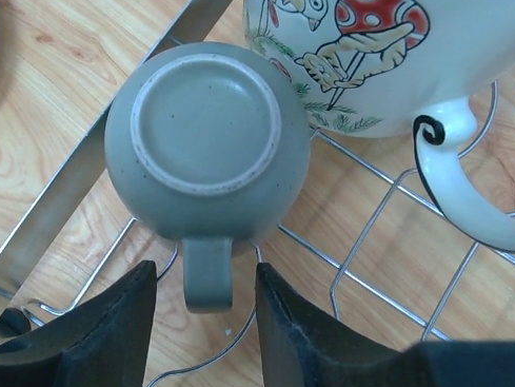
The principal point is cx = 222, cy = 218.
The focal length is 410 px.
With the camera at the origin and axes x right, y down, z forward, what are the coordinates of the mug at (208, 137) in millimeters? (-4, -21, 106)
